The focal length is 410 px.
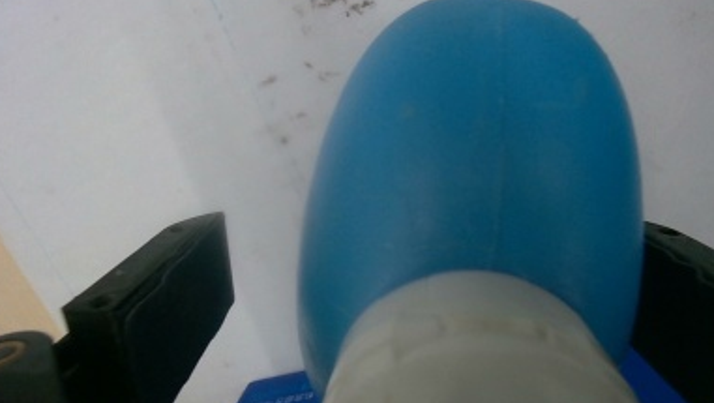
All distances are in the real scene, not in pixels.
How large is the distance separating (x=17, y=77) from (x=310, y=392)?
0.249 metres

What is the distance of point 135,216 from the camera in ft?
0.834

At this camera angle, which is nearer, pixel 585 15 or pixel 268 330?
pixel 585 15

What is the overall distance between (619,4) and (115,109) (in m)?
0.265

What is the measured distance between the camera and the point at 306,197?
233mm

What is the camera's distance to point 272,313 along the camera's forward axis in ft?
0.855

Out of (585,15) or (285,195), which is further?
(285,195)

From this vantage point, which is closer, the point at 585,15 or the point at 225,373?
the point at 585,15

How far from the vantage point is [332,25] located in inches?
7.96

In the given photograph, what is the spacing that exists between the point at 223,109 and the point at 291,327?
13.9cm

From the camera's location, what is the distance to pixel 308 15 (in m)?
0.203

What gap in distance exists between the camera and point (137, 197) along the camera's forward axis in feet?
0.819

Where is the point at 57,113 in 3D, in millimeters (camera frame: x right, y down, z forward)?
(-174, -51, 241)

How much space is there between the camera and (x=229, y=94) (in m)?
0.221

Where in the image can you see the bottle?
(480, 145)

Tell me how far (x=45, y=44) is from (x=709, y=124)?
347 millimetres

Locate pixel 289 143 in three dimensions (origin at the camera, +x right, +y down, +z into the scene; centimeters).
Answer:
(-3.7, -3.2, 22.4)

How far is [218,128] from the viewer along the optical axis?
0.228 m
